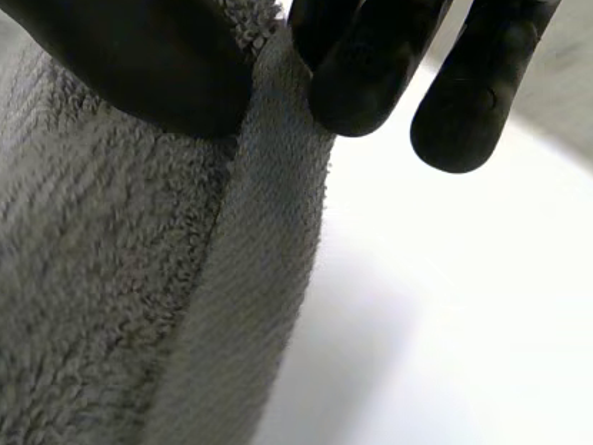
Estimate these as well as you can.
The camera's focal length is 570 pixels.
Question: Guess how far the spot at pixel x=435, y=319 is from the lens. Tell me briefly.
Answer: 36.5cm from the camera.

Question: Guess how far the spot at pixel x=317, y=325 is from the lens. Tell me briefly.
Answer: 33.5cm from the camera.

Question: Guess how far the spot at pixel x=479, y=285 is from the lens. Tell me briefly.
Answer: 39.3cm from the camera.

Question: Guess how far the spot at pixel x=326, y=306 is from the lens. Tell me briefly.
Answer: 34.4cm from the camera.

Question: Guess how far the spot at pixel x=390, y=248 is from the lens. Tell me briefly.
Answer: 38.6cm from the camera.

